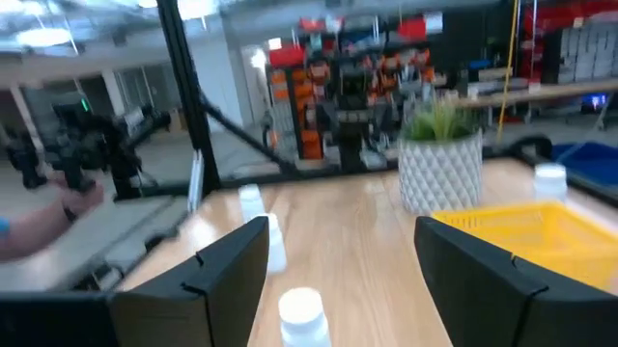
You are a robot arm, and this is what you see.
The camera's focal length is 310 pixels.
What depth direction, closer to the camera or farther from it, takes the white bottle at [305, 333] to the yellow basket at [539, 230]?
farther
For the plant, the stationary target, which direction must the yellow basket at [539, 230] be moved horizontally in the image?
left
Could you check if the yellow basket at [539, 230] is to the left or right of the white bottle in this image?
right
